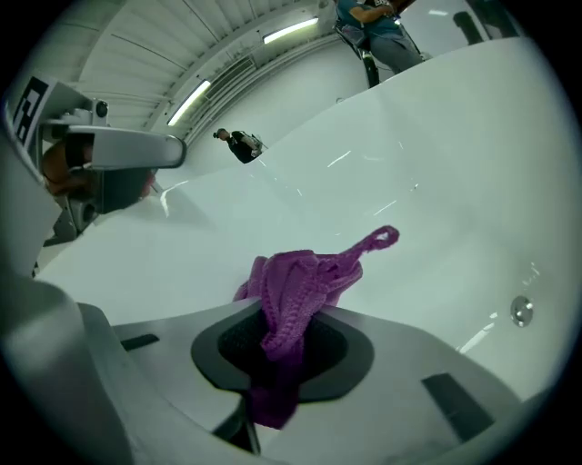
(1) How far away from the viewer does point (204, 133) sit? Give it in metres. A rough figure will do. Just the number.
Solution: 3.16
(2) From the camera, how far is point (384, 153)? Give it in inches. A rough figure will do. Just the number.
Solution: 17
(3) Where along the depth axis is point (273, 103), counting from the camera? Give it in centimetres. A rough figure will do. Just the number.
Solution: 283
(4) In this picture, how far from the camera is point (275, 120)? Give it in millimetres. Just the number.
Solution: 3072
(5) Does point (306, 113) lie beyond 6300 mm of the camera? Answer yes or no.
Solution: no
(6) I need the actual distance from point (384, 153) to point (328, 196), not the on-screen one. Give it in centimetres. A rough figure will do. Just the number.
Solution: 29
